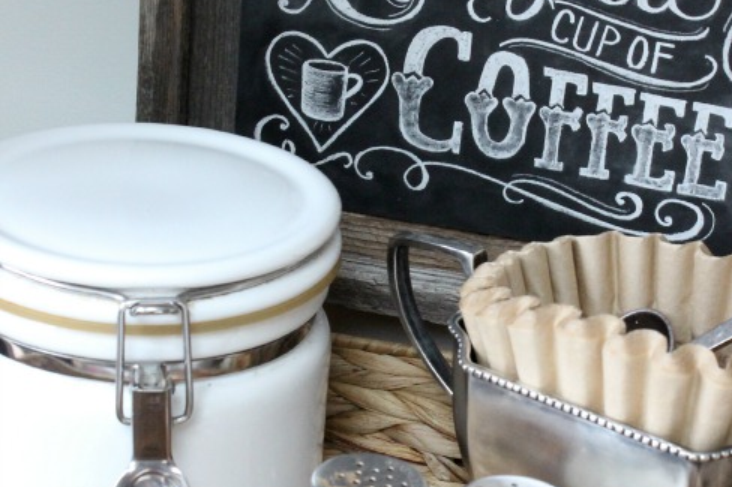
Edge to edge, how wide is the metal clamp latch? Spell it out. Three centimetres
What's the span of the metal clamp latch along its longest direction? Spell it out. Five centimetres
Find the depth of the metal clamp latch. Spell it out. Seventy-seven centimetres
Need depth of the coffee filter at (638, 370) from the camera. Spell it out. Seventy-eight centimetres
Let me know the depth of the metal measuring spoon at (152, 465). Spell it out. Seventy-eight centimetres
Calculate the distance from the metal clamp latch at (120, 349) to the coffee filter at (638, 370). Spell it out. Nineteen centimetres
